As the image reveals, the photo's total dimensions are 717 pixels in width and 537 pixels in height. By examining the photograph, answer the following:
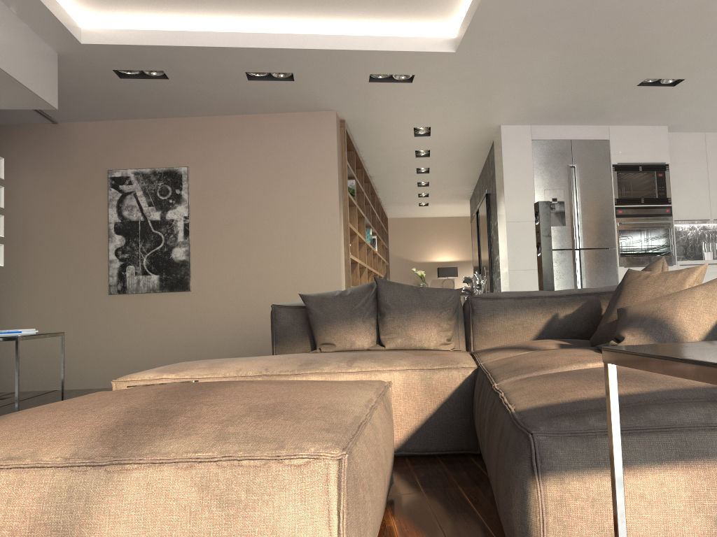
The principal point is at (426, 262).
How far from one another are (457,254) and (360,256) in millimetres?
5510

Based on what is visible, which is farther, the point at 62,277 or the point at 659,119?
the point at 659,119

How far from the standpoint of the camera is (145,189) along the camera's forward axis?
18.8 ft

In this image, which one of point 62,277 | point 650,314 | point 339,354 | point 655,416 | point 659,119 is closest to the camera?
point 655,416

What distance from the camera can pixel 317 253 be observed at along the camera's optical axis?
225 inches

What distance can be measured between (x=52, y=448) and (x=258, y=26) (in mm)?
3861

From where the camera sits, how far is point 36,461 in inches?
45.1

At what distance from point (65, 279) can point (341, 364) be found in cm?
429

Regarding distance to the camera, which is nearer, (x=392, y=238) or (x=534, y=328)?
(x=534, y=328)

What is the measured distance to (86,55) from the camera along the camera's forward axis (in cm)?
436

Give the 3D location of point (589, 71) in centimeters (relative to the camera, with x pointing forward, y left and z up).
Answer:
(507, -134, 157)

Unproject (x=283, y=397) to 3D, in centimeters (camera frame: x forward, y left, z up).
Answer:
(155, 36, -34)

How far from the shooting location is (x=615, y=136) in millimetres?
6693

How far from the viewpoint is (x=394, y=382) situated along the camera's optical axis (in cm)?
256

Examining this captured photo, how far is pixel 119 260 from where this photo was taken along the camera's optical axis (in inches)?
224

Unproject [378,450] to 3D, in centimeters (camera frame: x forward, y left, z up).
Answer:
(154, 12, -47)

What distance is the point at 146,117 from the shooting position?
19.0ft

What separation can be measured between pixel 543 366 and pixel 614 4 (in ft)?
9.45

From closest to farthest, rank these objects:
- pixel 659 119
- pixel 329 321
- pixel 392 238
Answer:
pixel 329 321 → pixel 659 119 → pixel 392 238

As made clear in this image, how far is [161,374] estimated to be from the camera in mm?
2619

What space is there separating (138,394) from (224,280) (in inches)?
168

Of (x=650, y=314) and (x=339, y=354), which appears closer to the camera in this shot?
(x=650, y=314)

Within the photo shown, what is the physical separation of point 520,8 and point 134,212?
395cm
